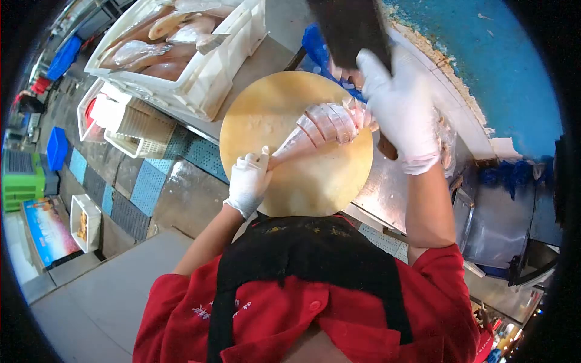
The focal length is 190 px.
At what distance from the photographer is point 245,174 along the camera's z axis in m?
0.370

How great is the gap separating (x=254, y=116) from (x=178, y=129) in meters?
1.078

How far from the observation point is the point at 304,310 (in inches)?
5.58

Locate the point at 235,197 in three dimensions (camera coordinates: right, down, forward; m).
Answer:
(-0.096, 0.029, 0.362)

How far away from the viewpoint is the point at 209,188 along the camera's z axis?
1.289 meters

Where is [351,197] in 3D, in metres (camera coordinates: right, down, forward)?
(0.181, 0.038, 0.474)

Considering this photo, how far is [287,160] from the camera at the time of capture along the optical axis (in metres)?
0.433

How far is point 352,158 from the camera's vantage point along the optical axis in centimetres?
47.4

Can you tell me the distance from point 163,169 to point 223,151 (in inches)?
43.33

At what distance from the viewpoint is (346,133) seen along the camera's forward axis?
0.426 meters

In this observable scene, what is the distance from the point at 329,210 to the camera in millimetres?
463

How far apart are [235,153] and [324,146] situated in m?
0.218

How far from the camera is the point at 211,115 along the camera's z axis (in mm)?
447

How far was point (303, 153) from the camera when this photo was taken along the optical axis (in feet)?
1.432

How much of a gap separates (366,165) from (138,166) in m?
1.631

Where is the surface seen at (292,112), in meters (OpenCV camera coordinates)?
(0.021, -0.178, 0.451)
